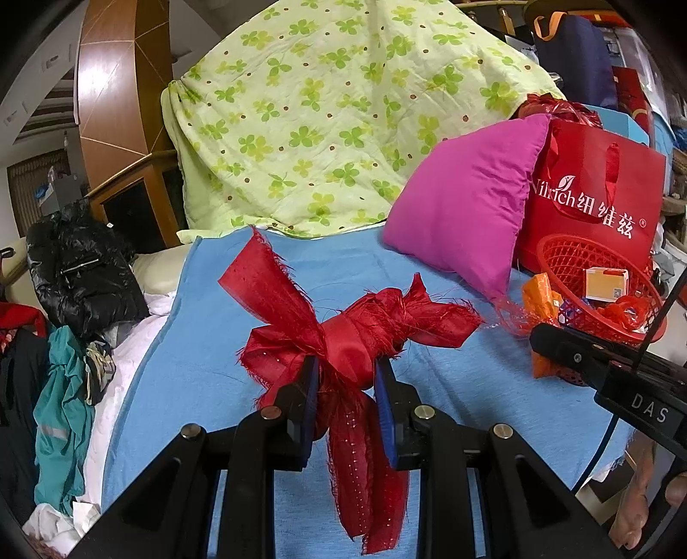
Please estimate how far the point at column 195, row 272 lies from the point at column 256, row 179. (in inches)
16.4
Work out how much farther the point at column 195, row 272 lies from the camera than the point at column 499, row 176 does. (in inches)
10.6
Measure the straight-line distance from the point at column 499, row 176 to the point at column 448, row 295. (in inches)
9.2
